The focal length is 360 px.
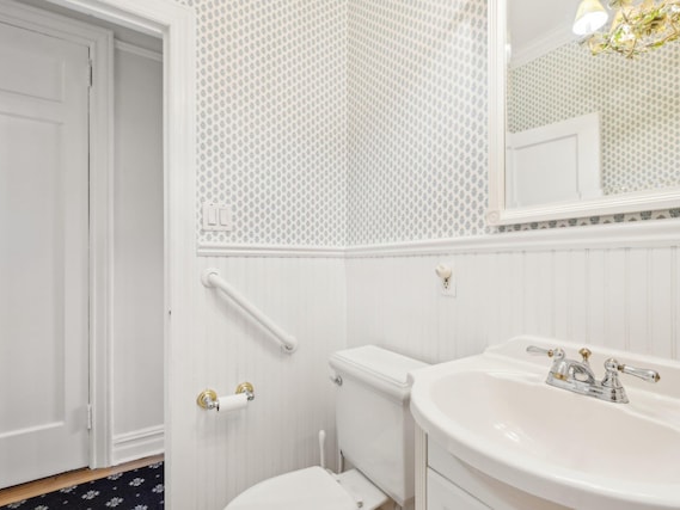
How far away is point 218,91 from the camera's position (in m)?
1.37

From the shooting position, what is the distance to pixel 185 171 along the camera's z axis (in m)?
1.30

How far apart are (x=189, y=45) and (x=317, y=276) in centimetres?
99

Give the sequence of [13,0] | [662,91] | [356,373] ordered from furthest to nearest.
[13,0] > [356,373] > [662,91]

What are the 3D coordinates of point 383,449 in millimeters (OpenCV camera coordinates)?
(132, 588, 1087)

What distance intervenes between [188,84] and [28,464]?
200 centimetres

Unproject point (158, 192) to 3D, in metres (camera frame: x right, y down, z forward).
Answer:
(-1.07, -0.37, 2.18)

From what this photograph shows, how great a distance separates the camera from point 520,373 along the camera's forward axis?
851mm

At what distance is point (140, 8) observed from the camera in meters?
1.24

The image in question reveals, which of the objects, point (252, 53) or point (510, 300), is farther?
point (252, 53)

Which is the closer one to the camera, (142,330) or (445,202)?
(445,202)

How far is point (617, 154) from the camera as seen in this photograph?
80cm

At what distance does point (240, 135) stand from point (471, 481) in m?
1.32

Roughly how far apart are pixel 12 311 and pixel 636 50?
2582 millimetres

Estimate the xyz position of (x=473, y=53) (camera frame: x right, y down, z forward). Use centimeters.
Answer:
(41, -62, 109)

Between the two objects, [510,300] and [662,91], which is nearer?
[662,91]

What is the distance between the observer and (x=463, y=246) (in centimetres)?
112

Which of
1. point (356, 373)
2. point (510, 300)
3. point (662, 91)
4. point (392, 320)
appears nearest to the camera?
point (662, 91)

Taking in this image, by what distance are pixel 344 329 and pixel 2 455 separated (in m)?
1.76

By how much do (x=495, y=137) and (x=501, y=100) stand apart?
10 cm

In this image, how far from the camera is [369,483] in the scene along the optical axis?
1173 mm

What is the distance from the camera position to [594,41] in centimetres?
85

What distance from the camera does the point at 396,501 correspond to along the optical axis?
41.0 inches
